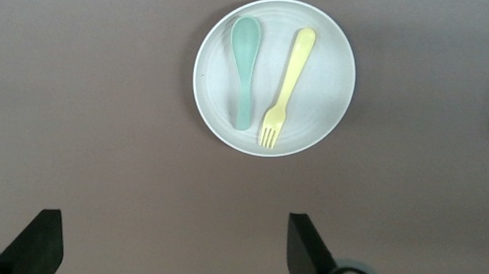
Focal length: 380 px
- I want to add a text label beside the spoon at 246,31 on its side facing the gripper. Should it go to the left or right of the spoon at 246,31?
[1] left [2] right
- 1
- If this photo were flipped top to bottom, which half would the part of the plate at 325,88 appear in, left or right?
[1] right [2] left
- 1
